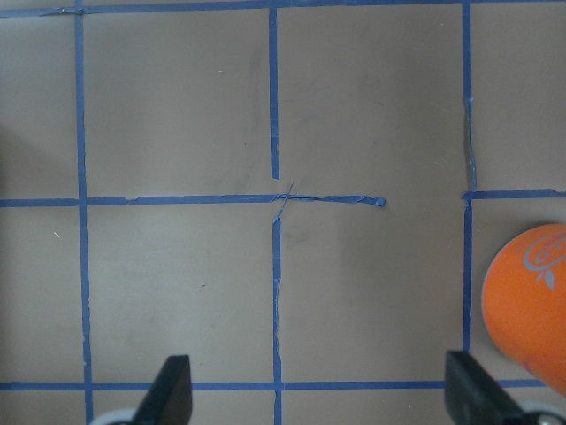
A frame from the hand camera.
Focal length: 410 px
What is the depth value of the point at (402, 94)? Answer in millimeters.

504mm

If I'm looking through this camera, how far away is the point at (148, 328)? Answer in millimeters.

523mm

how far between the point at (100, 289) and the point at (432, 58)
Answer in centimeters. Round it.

50cm

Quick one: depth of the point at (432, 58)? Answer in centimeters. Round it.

50cm

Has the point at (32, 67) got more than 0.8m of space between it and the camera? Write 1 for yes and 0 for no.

0

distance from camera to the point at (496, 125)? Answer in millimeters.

502mm

